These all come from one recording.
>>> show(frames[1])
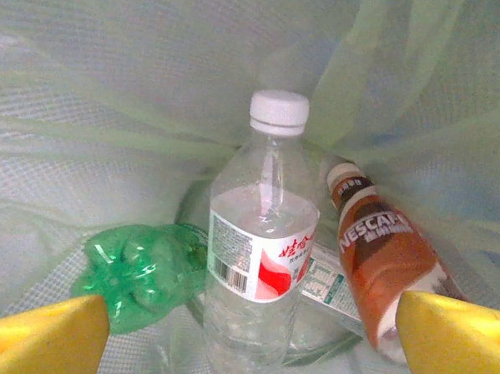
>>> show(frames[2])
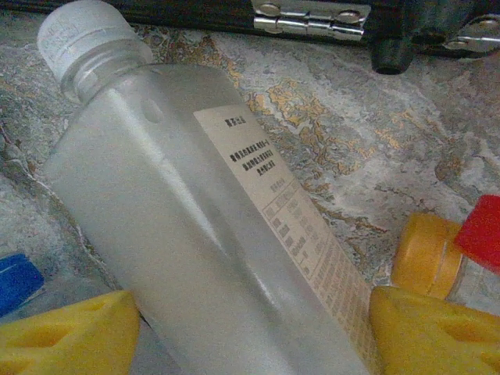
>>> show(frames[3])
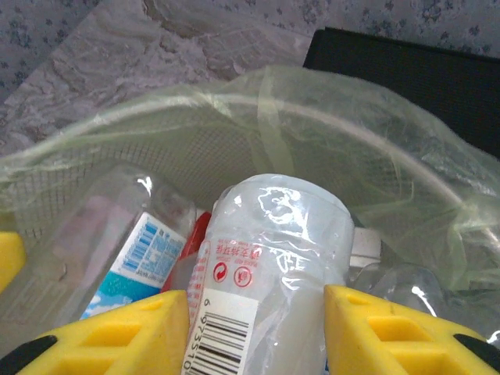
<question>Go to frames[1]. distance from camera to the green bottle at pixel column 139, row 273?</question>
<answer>182 millimeters</answer>
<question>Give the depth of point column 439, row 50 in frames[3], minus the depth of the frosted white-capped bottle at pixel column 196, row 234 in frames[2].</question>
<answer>343 millimeters</answer>
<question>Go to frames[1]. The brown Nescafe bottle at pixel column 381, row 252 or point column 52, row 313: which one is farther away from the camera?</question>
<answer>the brown Nescafe bottle at pixel column 381, row 252</answer>
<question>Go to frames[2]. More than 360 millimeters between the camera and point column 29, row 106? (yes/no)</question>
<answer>no</answer>
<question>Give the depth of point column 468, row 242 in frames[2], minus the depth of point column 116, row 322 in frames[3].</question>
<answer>21 millimeters</answer>
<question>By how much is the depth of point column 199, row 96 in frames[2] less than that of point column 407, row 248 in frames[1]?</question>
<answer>109 millimeters</answer>
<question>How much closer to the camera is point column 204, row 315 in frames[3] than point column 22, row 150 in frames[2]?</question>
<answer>63 millimeters</answer>
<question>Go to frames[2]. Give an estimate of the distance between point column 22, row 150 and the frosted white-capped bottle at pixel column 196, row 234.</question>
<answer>131 millimeters</answer>
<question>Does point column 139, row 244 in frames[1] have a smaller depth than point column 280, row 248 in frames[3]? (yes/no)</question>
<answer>no</answer>
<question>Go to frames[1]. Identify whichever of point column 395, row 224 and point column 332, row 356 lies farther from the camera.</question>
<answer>point column 332, row 356</answer>
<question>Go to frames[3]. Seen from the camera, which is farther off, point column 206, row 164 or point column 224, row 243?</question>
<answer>point column 206, row 164</answer>
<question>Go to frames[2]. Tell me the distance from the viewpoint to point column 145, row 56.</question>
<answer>97 millimeters</answer>
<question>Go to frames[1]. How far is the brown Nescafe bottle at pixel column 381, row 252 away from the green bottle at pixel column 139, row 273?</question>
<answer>141 millimeters</answer>
